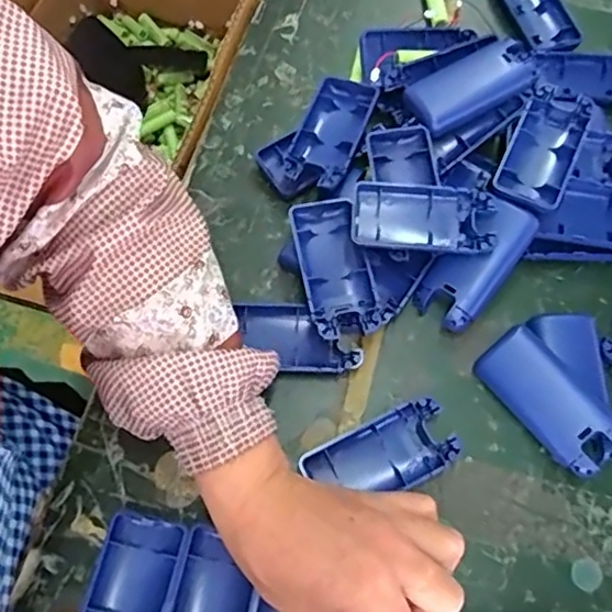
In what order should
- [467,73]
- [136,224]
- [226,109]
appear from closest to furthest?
[136,224], [467,73], [226,109]

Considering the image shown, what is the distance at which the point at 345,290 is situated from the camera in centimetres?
40.1

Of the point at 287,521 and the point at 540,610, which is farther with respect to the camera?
the point at 540,610

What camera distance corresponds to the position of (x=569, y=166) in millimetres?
420

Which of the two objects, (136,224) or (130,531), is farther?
(130,531)

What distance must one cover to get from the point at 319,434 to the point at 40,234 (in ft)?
0.652

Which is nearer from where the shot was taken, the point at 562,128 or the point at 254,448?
the point at 254,448

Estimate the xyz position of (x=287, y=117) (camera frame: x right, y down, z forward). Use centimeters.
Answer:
(-1.4, -14.7, 47.2)

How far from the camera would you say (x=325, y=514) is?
0.308 meters

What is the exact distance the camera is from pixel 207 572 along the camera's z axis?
35.4 centimetres

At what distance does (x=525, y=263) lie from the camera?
0.430 metres

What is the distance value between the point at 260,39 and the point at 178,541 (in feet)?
1.253

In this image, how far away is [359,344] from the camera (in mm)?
407

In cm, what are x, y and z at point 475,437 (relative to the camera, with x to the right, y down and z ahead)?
(10.6, 8.2, 38.9)

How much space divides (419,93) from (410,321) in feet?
0.520

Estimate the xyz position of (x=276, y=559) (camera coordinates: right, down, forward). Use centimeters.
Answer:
(-1.4, 12.0, 29.8)

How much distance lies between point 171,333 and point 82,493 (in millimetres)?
132

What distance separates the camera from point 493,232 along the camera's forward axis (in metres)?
0.389

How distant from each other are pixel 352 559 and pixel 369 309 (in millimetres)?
154

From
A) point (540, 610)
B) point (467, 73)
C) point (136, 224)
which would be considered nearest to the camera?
point (136, 224)

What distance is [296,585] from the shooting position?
0.294 metres

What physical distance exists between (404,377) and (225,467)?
0.465 ft

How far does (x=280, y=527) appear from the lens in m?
0.302
